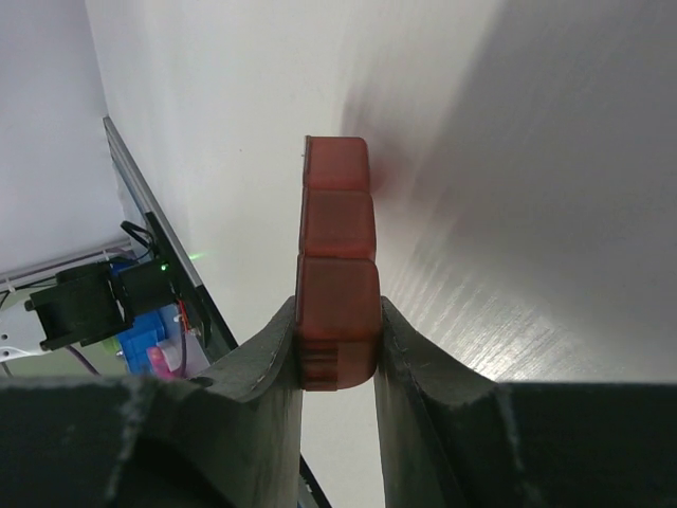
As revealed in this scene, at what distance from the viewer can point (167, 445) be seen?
0.119 feet

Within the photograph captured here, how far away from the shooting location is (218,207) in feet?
1.092

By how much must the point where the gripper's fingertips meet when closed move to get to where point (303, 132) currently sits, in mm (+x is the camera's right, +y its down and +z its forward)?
(-18, -76, 47)

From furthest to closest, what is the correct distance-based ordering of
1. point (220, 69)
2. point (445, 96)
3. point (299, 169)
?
point (220, 69), point (299, 169), point (445, 96)

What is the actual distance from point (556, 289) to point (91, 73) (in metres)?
0.698

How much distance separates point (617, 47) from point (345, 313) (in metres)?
0.085

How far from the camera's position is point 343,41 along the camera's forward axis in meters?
0.154

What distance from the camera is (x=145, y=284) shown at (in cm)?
49.7

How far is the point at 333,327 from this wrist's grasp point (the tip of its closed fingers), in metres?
0.043

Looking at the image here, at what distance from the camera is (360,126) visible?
16.1 cm

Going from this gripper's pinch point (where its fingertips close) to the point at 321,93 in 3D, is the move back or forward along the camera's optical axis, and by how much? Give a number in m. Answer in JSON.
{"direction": "forward", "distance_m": 0.026}

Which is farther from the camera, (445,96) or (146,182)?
(146,182)

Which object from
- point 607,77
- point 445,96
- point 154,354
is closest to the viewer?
point 607,77

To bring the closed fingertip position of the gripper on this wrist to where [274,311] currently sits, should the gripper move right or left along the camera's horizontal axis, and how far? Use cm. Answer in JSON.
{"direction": "left", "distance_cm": 4.9}

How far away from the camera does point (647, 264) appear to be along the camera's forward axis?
0.308 feet

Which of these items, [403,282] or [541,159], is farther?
[403,282]

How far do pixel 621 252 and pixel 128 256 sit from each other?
88.8cm

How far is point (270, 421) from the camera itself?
0.216ft

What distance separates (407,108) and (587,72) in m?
0.058

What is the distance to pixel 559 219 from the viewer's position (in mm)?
108

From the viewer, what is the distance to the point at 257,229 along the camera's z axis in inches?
11.06

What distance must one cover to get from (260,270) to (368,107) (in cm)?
17.4

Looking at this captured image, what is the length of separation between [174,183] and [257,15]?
26.8 centimetres

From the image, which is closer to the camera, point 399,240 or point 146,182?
point 399,240

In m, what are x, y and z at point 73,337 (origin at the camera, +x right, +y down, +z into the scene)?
(-0.295, 0.088, 0.447)

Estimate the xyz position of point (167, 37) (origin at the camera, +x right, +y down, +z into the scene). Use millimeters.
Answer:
(-132, -165, 308)

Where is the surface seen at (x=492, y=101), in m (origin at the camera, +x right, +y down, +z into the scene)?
(0.041, -0.043, 0.113)
